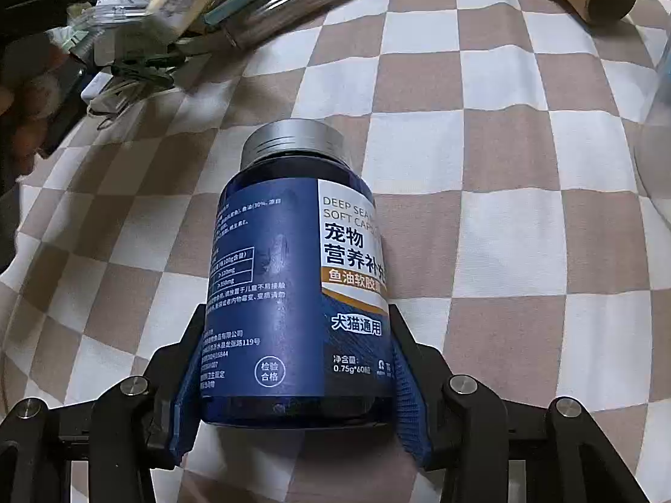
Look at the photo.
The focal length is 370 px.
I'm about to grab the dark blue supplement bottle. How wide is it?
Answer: 4.7 cm
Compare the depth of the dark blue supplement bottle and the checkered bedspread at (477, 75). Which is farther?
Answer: the checkered bedspread
